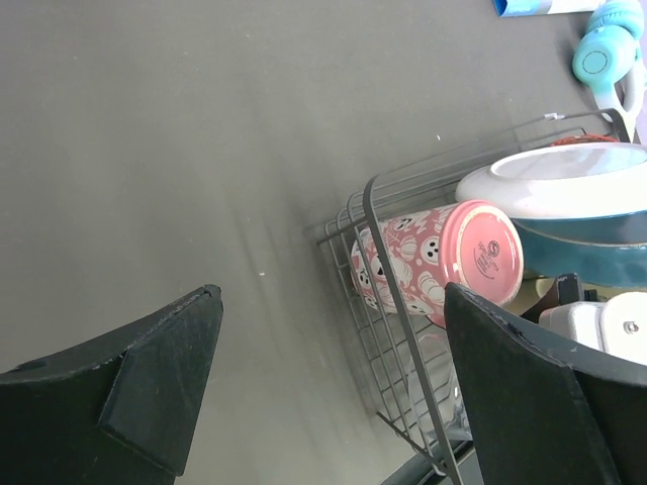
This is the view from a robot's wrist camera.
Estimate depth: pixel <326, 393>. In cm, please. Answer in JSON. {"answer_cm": 36}
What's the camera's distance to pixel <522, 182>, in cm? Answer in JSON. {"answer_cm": 34}
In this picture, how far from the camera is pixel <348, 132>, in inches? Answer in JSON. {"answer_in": 16}
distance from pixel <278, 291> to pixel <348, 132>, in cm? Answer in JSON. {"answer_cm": 18}
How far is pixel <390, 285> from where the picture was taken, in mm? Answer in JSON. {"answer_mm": 269}
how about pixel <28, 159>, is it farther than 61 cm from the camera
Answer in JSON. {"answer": false}
